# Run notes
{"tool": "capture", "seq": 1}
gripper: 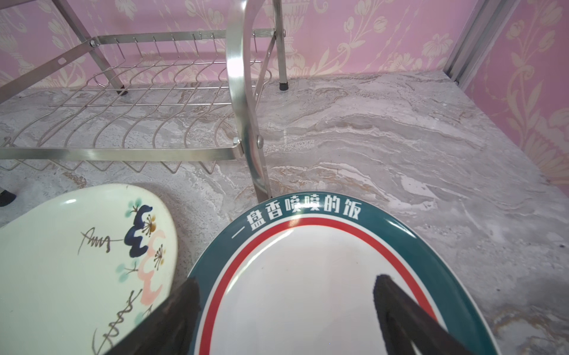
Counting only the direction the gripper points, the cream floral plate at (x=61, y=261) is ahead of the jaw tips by 2.9 inches.
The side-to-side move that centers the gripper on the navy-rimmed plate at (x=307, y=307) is 0.7 inches right.
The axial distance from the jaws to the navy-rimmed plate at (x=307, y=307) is 1.3 inches.
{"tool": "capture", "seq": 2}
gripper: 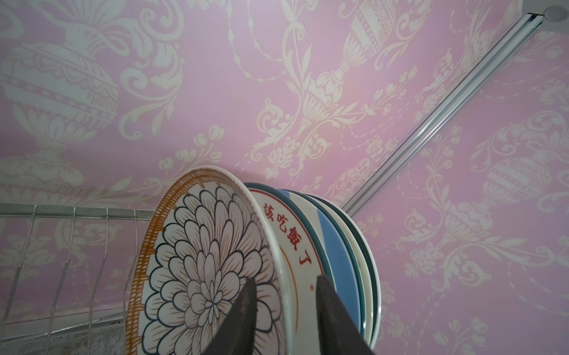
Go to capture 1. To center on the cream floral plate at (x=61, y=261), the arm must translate left.
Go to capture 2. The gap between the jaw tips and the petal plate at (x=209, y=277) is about 4.4 inches.
